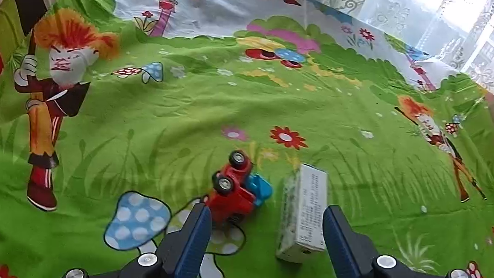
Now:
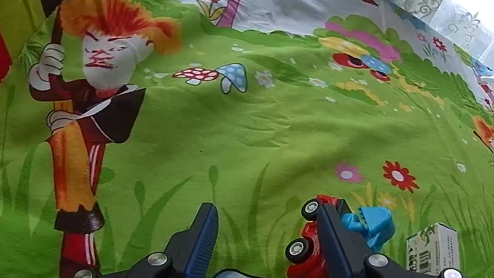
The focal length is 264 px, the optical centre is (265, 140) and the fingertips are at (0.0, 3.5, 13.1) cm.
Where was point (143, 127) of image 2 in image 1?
[87, 106]
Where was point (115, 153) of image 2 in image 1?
[68, 122]
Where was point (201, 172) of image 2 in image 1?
[123, 133]
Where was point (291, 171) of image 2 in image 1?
[184, 131]
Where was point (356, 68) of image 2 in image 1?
[267, 60]
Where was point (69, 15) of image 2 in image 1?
[39, 34]
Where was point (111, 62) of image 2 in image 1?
[69, 66]
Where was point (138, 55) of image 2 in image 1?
[87, 61]
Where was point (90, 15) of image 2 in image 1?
[54, 34]
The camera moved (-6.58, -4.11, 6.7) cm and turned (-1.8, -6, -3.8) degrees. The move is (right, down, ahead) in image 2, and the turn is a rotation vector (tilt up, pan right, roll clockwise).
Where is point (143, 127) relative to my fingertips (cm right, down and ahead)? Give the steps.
In image 1: (87, 106)
Lens distortion: too large to triangulate
Estimated depth ≈ 15.5 cm
Right of the camera ≈ -7.7 cm
Down from the camera ≈ -0.8 cm
From the fingertips = (right, down, depth) - fingertips = (-7.7, -0.8, 15.5) - (0.0, 3.5, 13.1) = (-7.7, -4.3, 2.4) cm
Between the fingers? no
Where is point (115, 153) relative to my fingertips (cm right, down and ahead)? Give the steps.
In image 1: (68, 122)
Lens distortion: too large to triangulate
Estimated depth ≈ 13.7 cm
Right of the camera ≈ -8.8 cm
Down from the camera ≈ 0.8 cm
From the fingertips = (right, down, depth) - fingertips = (-8.8, 0.8, 13.7) - (0.0, 3.5, 13.1) = (-8.8, -2.7, 0.6) cm
Between the fingers? no
